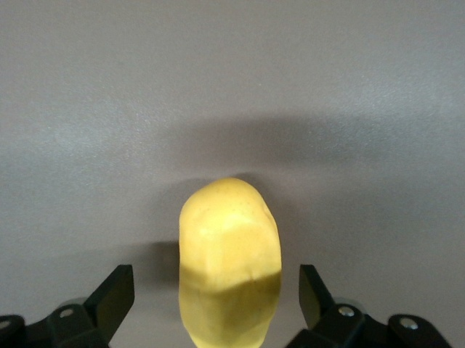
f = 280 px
- Find the gripper displacement, left-right and up-down in the camera view, that aligns it with the potato seen at (229, 257). In mm, please. Use a full sentence.
- Centering the claw on the potato seen at (229, 257) means moving it 8 mm to the right and 31 mm up.
- Range to the potato seen at (229, 257)? In mm, please. Use a full sentence.
- The camera is separated from the potato seen at (229, 257) by 123 mm.
